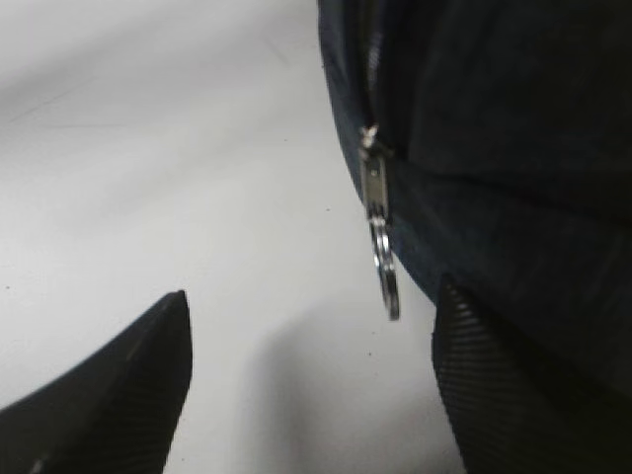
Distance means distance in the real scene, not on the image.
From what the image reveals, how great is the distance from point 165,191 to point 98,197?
3.4 centimetres

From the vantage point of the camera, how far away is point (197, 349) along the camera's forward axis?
0.571 ft

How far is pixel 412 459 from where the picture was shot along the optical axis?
0.463 ft

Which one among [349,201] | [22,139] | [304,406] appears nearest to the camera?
[304,406]

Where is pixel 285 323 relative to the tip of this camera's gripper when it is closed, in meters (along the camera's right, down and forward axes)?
(-0.010, 0.012, 0.052)

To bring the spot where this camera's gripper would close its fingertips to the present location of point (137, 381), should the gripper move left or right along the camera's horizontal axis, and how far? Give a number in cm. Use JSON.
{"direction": "left", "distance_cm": 3.1}

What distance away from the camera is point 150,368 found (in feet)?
0.30

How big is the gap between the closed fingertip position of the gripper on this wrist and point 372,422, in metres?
0.05

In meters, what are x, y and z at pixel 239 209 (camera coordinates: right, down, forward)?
(-0.034, -0.004, 0.209)

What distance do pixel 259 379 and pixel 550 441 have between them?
11.0cm

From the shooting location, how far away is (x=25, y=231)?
228 mm

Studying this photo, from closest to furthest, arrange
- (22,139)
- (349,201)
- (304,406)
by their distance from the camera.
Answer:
(304,406) → (349,201) → (22,139)

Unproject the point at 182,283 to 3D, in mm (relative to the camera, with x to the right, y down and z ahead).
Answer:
(-54, 26, 192)

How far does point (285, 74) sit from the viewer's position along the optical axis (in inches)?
10.12

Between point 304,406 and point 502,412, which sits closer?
point 502,412

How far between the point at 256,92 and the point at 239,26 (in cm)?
6.6

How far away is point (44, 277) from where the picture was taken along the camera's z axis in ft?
0.68

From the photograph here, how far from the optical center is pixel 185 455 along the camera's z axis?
15.4 centimetres

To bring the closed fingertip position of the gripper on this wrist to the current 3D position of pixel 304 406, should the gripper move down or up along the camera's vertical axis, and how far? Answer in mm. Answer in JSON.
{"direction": "down", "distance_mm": 34}

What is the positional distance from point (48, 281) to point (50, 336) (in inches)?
1.07

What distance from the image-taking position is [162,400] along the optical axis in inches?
3.92

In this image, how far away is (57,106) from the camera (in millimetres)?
284

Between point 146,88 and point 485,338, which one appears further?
point 146,88

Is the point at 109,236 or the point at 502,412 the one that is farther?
the point at 109,236

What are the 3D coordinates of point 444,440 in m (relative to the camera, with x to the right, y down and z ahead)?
(0.037, 0.065, 0.143)

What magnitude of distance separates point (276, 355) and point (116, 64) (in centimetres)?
22.1

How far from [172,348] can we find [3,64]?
315 millimetres
